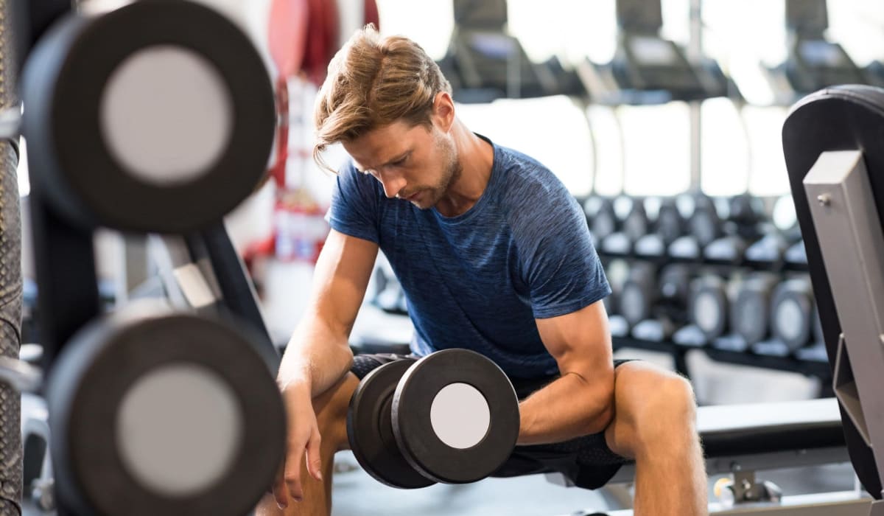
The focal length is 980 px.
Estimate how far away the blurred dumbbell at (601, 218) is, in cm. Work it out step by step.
Edges: (586, 198), (600, 247)
Physical size ≈ 27.0 cm
Size in pixels = √((600 − 586)² + (247 − 198)²) = 51 px
Distance = focal length × physical size / size in pixels = 980 × 27.0 / 51 = 518.8 cm
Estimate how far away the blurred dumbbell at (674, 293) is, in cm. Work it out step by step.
Edges: (682, 263), (675, 323)
Physical size ≈ 29.8 cm
Size in pixels = √((682 − 675)² + (323 − 263)²) = 60 px
Distance = focal length × physical size / size in pixels = 980 × 29.8 / 60 = 486.7 cm
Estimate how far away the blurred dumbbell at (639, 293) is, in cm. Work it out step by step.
Edges: (641, 261), (632, 326)
Physical size ≈ 32.4 cm
Size in pixels = √((641 − 632)² + (326 − 261)²) = 66 px
Distance = focal length × physical size / size in pixels = 980 × 32.4 / 66 = 481.1 cm
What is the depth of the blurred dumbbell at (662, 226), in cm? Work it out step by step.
Edges: (675, 201), (637, 256)
Physical size ≈ 33.4 cm
Size in pixels = √((675 − 637)² + (256 − 201)²) = 67 px
Distance = focal length × physical size / size in pixels = 980 × 33.4 / 67 = 488.5 cm
